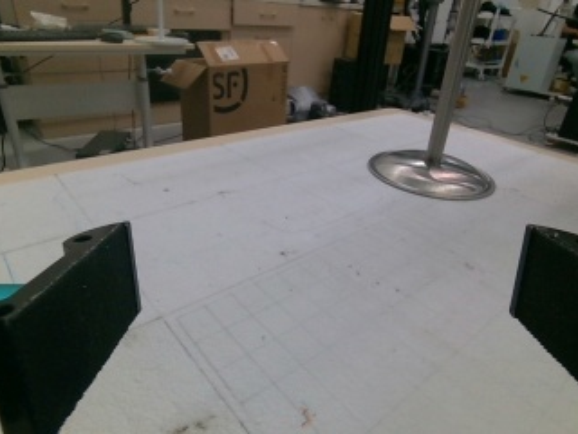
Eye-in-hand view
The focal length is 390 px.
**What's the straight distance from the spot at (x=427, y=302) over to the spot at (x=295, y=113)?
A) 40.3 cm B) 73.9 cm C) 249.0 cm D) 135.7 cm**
C) 249.0 cm

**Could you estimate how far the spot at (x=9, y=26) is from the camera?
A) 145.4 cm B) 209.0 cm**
A) 145.4 cm

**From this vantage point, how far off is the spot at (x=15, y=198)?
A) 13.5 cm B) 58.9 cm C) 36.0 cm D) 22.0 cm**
C) 36.0 cm

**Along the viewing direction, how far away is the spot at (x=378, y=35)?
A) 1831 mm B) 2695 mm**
A) 1831 mm

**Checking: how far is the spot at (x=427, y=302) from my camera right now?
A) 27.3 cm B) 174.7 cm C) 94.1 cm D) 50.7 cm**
A) 27.3 cm

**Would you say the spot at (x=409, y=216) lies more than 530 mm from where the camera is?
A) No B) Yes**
A) No

